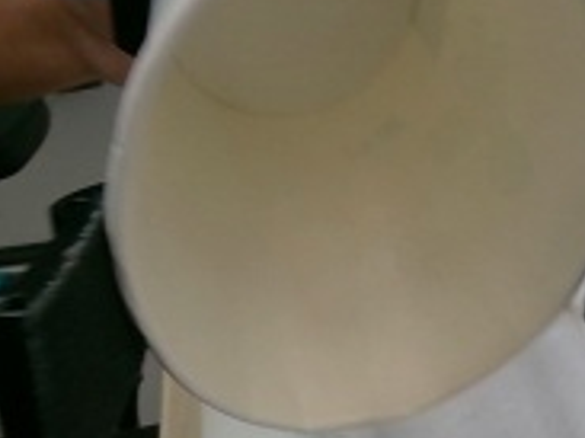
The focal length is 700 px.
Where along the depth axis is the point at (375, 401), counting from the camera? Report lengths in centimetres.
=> Roughly 10.2cm
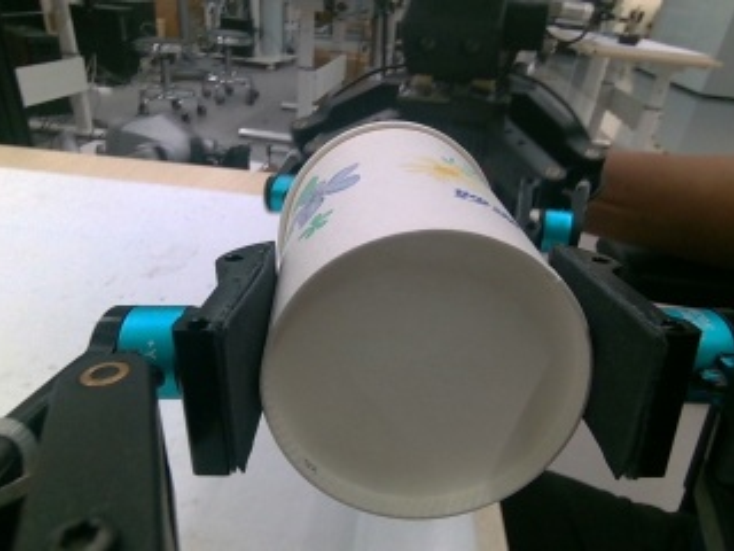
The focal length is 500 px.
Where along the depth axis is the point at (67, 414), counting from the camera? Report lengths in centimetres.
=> Roughly 6.0cm
